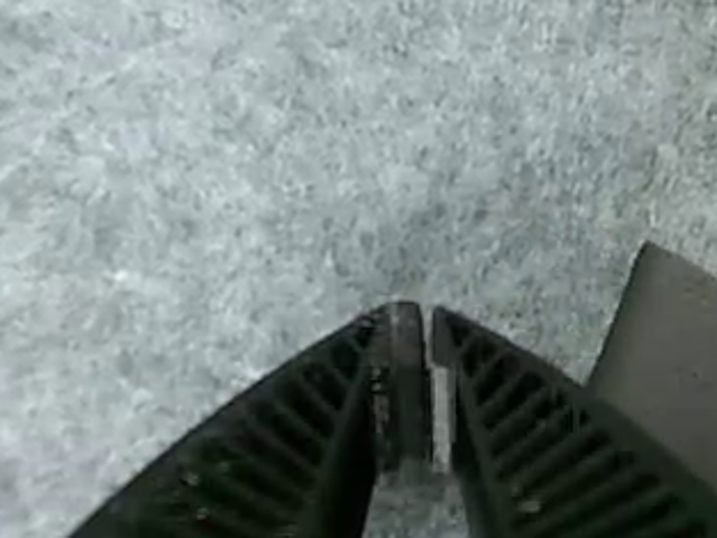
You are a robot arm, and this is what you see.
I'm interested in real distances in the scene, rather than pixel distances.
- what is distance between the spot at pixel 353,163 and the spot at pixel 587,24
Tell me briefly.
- About 41 mm.
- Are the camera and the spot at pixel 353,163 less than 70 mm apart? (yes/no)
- no
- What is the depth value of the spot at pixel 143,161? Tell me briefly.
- Roughly 137 mm from the viewpoint.
